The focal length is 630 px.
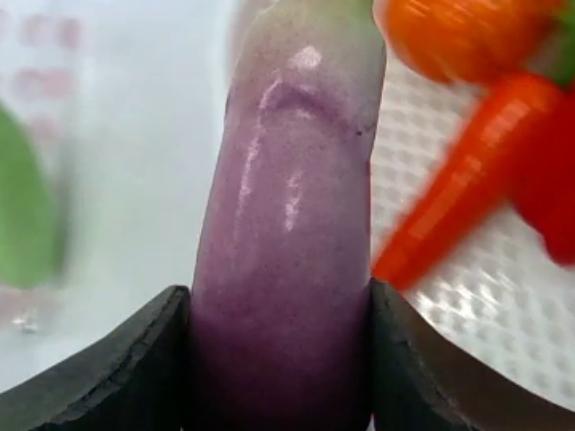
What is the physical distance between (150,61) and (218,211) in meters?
0.357

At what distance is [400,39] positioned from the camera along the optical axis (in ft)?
0.933

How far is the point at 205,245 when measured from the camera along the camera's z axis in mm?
126

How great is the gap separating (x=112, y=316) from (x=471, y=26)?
29.9 cm

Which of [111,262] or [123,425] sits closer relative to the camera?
[123,425]

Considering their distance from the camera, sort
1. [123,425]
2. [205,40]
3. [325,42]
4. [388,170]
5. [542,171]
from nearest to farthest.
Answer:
[123,425]
[325,42]
[542,171]
[388,170]
[205,40]

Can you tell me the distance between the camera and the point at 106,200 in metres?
0.453

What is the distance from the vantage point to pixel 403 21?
0.278 meters

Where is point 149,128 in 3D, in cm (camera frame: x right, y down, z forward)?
(-9.6, -6.1, 44.3)

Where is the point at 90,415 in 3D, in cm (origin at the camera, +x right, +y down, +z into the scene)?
(-2.4, 2.4, 7.7)

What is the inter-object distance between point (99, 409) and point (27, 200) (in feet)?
1.463

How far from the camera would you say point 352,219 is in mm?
125

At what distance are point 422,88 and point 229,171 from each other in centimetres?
23.5

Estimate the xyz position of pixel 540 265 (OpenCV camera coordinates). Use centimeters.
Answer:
(11.8, 2.3, 29.0)

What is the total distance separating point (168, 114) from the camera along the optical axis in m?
0.436

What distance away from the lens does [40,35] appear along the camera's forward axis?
0.525m

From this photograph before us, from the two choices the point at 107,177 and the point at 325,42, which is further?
the point at 107,177

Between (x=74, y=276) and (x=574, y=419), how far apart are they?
429mm

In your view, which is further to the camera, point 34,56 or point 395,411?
point 34,56

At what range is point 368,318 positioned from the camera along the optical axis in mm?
130

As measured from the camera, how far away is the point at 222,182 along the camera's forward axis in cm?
12.5

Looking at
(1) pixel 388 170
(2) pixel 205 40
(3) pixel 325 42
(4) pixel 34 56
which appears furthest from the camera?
(4) pixel 34 56

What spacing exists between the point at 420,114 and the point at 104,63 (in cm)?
26.2
